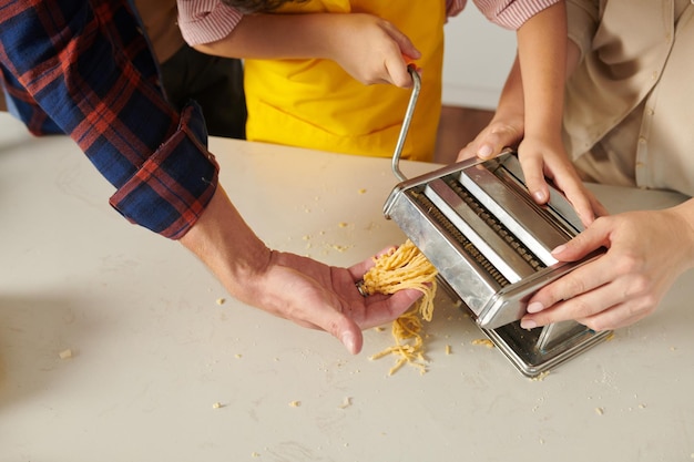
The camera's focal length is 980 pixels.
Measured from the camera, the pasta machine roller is 83 centimetres away.
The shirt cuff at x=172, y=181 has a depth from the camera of 87 centimetres.
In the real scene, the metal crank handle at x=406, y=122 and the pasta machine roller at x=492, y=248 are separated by 16 centimetres, point to point.
